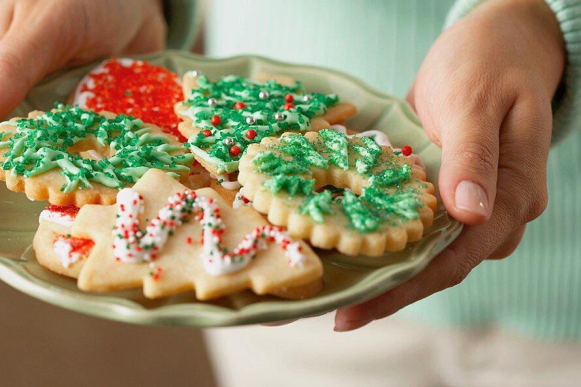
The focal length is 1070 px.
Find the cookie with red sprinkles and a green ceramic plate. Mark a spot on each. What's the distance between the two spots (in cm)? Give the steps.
Cookie with red sprinkles: at (132, 92), depth ≈ 50.3 cm
Green ceramic plate: at (16, 216), depth ≈ 42.7 cm
Offset in the image plane ≈ 6.7 cm
Depth offset = 50.3 - 42.7 = 7.6 cm
Distance = sqrt(offset in the image plane^2 + depth offset^2) = sqrt(6.7^2 + 7.6^2) = 10.1 cm
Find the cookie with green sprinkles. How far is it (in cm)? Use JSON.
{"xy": [80, 154], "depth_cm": 44.9}
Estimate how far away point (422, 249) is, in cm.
39.4
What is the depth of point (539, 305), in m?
0.613
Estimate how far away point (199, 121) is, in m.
0.464
